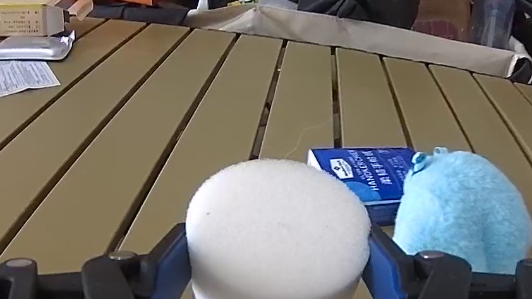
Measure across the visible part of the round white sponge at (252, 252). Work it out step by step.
True size ≈ 4.9 cm
Edges: (189, 252), (369, 252)
Size in pixels = 369 - 189 = 180 px
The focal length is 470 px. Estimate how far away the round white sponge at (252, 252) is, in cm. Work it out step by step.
Distance = focal length * true size / size in pixels = 470 * 4.9 / 180 = 12.8 cm
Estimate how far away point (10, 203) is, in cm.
24.8
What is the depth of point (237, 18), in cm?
62.6
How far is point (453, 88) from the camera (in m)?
0.51
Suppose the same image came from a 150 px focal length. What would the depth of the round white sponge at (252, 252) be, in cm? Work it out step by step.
Distance = focal length * true size / size in pixels = 150 * 4.9 / 180 = 4.1 cm
